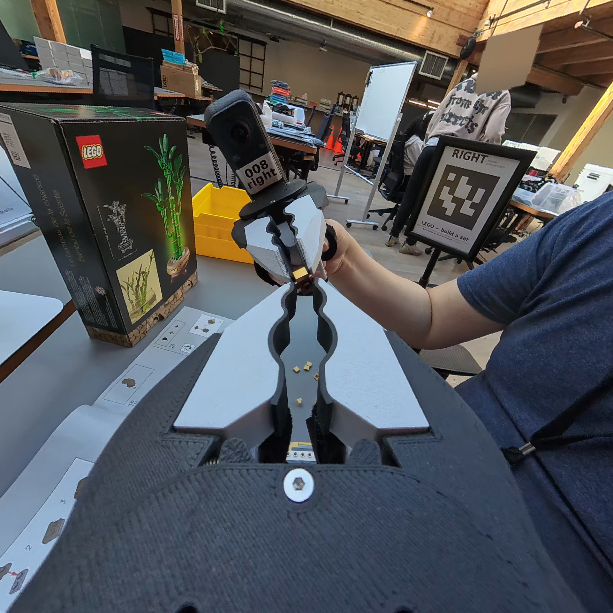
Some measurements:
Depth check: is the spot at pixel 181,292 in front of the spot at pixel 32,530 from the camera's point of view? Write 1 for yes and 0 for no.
0

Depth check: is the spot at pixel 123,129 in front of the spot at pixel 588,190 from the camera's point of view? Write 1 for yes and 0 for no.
1

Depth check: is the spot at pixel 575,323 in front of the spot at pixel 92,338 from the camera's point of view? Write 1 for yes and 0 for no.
1

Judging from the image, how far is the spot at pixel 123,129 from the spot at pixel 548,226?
505 millimeters.

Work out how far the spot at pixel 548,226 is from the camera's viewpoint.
330 millimeters.

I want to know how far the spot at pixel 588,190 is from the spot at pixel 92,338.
4498 millimeters.

